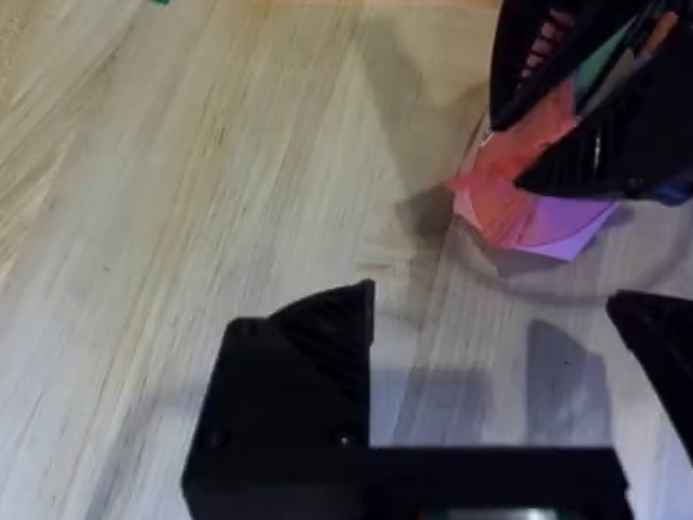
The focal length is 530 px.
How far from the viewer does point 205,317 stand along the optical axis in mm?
291

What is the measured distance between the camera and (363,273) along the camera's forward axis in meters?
0.297

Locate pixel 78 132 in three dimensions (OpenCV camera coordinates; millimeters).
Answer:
(-159, -76, 323)

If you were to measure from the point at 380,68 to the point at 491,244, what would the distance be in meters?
0.133

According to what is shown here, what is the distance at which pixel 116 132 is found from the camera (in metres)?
0.322

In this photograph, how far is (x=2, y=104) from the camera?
12.93 inches

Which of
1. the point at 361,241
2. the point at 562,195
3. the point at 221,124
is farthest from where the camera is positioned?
the point at 221,124

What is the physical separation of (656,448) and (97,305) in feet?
1.012

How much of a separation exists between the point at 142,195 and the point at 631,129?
25.5 cm

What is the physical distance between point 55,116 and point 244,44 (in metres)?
0.121

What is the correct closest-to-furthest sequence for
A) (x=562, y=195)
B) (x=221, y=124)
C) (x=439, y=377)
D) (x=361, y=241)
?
(x=562, y=195)
(x=439, y=377)
(x=361, y=241)
(x=221, y=124)

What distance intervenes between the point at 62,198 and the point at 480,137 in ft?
0.812

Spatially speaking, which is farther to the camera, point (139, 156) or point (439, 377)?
point (139, 156)

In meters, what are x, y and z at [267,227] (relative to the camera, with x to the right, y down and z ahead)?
(-0.045, -0.019, 0.305)

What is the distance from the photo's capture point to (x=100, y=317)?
292mm

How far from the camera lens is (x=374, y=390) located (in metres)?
0.278

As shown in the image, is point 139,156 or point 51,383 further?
point 139,156

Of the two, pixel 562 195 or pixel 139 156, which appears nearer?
pixel 562 195

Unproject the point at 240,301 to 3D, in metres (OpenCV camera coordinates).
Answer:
(-0.058, 0.023, 0.293)

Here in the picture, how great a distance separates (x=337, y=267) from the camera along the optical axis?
0.977 feet

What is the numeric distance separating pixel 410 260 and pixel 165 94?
0.595 ft

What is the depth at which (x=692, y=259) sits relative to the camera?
0.296 metres

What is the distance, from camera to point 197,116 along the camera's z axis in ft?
1.066
